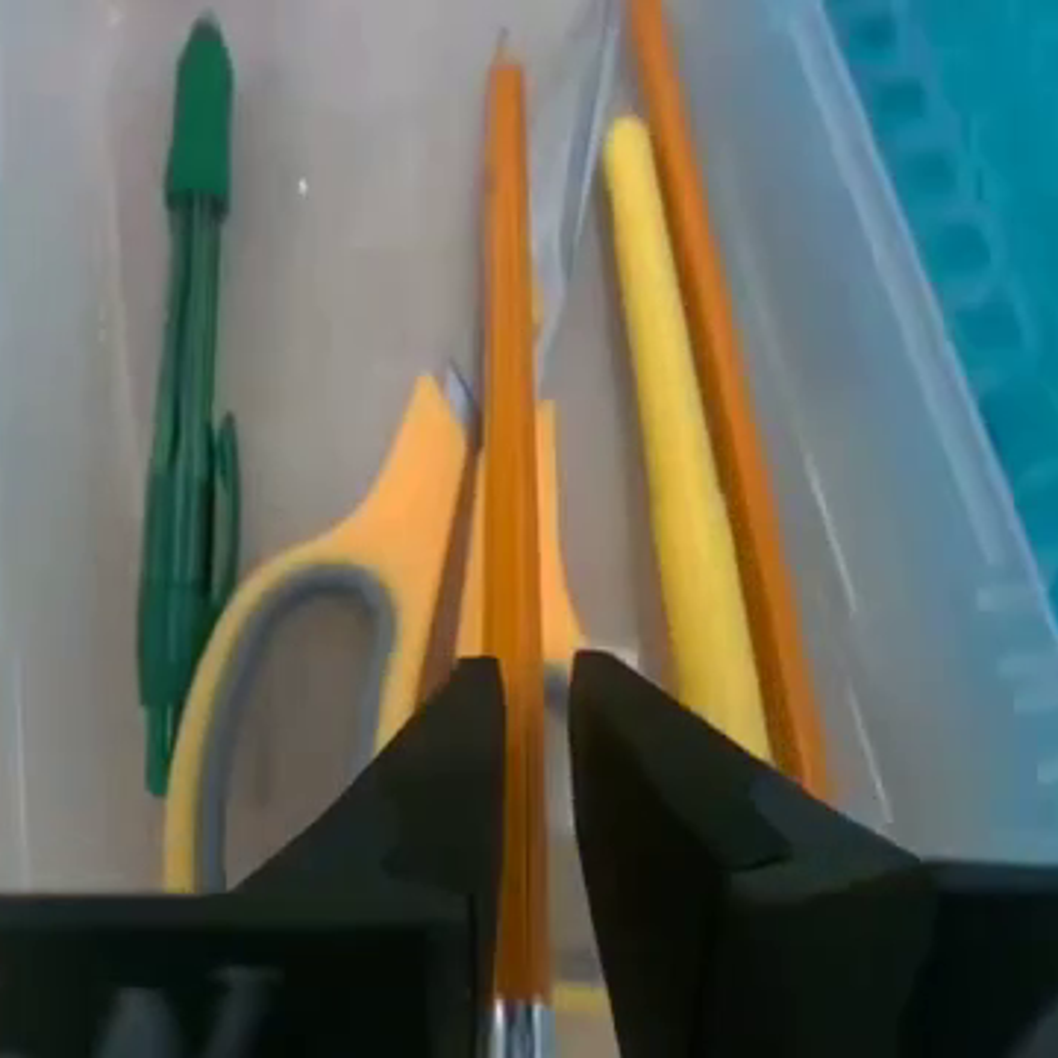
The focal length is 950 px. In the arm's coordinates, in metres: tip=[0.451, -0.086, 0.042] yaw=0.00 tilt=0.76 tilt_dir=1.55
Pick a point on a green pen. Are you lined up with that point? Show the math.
Green pen: at (186, 577)
Where the gripper would land if it went straight down: (497, 760)
Offset right in the picture ≈ -0.050 m
Offset up in the picture ≈ 0.026 m
Picture right, in the arm's axes = (cos(yaw), sin(yaw)) = (cos(0.00), sin(0.00)) = (1.000, 0.000)
Picture up, in the arm's axes = (-sin(yaw), cos(yaw)) = (0.000, 1.000)
Move = offset right × picture right + offset up × picture up = -0.050 × (1.000, 0.000) + 0.026 × (0.000, 1.000) = (-0.050, 0.026) m
Target = tip + move = (0.451, -0.086) + (-0.050, 0.026) = (0.401, -0.060) m
Length of the move = √((-0.050)² + 0.026²) = 0.056 m
Lined up (within 0.02 m)? 0.056 ≥ 0.02, so no
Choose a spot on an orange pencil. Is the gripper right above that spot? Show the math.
Orange pencil: at (736, 439)
Where the gripper would land if it went straight down: (497, 760)
Offset right in the picture ≈ 0.040 m
Offset up in the picture ≈ 0.051 m
Picture right, in the arm's axes = (cos(yaw), sin(yaw)) = (cos(0.00), sin(0.00)) = (1.000, 0.000)
Picture up, in the arm's axes = (-sin(yaw), cos(yaw)) = (0.000, 1.000)
Move = offset right × picture right + offset up × picture up = 0.040 × (1.000, 0.000) + 0.051 × (0.000, 1.000) = (0.040, 0.051) m
Target = tip + move = (0.451, -0.086) + (0.040, 0.051) = (0.491, -0.035) m
Length of the move = √(0.040² + 0.051²) = 0.065 m
Lined up (within 0.02 m)? 0.065 ≥ 0.02, so no
